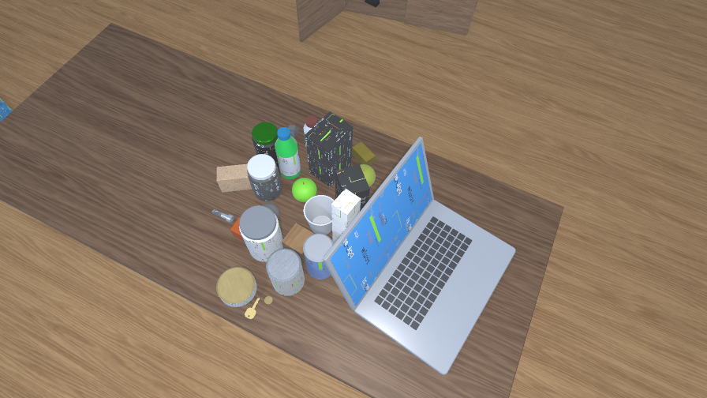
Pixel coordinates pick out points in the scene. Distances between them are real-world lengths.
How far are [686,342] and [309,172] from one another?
1.738 metres

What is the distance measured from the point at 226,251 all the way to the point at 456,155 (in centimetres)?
146.1

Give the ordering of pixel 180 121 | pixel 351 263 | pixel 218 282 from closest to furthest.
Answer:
pixel 351 263 → pixel 218 282 → pixel 180 121

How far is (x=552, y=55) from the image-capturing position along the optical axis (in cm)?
257.2

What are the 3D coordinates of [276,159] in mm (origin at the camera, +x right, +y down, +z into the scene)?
(-196, -102, 1127)

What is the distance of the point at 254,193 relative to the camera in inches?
43.55

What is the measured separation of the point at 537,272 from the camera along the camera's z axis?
104.9 cm

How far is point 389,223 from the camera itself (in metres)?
0.974

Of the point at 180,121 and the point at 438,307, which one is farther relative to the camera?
the point at 180,121

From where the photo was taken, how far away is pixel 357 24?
264.8cm

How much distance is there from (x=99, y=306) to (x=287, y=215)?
3.913 ft

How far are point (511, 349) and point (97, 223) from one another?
1012 mm

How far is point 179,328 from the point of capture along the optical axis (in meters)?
1.773

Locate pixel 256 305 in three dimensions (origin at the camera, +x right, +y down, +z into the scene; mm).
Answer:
(-219, 238, 990)

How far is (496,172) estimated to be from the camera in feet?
7.133

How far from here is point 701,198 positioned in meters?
2.137

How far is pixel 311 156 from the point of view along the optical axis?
1.083 meters

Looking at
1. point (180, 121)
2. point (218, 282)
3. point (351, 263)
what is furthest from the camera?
point (180, 121)

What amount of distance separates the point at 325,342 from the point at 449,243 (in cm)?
37.1

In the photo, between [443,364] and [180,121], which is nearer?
[443,364]

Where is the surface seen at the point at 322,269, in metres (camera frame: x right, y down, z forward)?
(-0.068, 0.154, 0.965)

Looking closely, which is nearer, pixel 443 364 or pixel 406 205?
pixel 443 364

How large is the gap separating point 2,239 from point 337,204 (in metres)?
1.841
